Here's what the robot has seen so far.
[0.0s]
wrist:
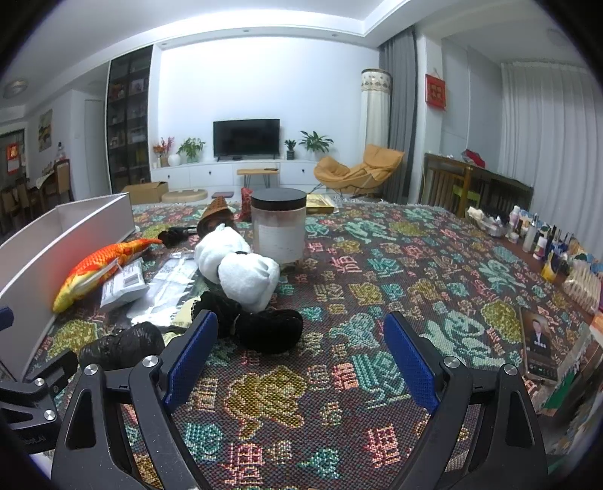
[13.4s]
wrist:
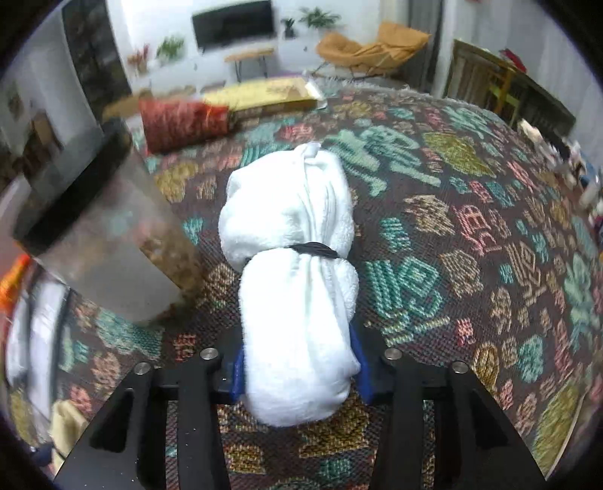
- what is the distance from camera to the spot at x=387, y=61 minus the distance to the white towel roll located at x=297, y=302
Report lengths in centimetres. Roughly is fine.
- Behind the white towel roll located at x=297, y=302, at a greater camera distance, sits the spot at x=387, y=61, by 105 centimeters.
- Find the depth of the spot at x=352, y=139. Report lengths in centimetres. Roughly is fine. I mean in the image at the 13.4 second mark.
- The spot at x=352, y=139 has a depth from the camera of 24 centimeters.
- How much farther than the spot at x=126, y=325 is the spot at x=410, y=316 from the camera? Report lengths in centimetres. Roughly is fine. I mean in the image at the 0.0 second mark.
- Depth-wise, the spot at x=410, y=316 exceeds the spot at x=126, y=325 by 5 centimeters.
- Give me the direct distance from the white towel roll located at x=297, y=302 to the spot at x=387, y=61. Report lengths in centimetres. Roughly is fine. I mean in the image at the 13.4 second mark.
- Measured in 3D, the distance from the white towel roll located at x=297, y=302 to the spot at x=387, y=61 is 181 centimeters.
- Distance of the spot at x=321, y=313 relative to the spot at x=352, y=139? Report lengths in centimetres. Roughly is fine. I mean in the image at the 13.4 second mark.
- Between the spot at x=352, y=139 and the spot at x=321, y=313, the distance is 22 centimeters.
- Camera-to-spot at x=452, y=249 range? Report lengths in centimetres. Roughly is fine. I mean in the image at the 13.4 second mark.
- The spot at x=452, y=249 has a depth from the camera of 16 centimeters.
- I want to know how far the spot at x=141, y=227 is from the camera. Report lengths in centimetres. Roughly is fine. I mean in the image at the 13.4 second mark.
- The camera's distance to the spot at x=141, y=227 comes out to 9 centimeters.
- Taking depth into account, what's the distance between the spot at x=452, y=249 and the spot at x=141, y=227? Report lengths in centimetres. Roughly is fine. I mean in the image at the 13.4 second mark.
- The straight-line distance between the spot at x=452, y=249 and the spot at x=141, y=227 is 20 centimeters.
